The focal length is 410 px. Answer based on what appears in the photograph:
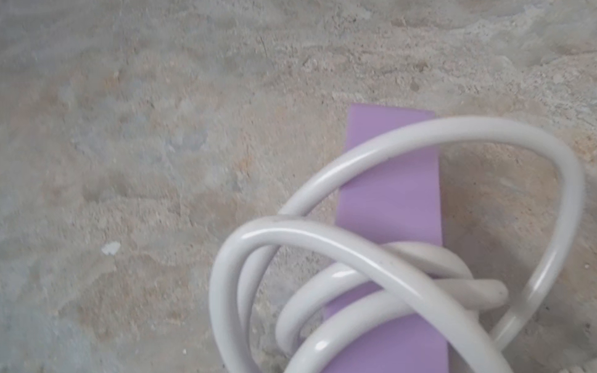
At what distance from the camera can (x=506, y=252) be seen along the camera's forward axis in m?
0.158

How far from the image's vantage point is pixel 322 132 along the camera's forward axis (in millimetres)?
222

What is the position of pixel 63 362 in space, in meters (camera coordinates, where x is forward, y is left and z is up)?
(0.205, 0.100, -0.074)

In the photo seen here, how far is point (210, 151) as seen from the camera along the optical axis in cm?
24.0

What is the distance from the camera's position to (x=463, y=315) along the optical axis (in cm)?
7.6

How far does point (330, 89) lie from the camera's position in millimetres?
236

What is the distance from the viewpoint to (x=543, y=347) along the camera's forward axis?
136mm

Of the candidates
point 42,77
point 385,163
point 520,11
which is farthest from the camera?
point 42,77

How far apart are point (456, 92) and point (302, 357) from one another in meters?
0.163

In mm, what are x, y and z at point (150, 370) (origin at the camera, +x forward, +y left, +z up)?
(188, 60, -73)

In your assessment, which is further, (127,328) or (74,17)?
(74,17)

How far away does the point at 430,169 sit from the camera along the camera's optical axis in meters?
0.123

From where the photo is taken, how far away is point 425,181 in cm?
12.0

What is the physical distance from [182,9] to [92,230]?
0.155 meters

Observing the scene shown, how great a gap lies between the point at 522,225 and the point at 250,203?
128 mm

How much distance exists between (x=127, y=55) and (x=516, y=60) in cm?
24.2

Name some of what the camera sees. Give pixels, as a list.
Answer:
- cord [452,127]

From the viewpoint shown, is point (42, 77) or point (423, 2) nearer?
point (423, 2)
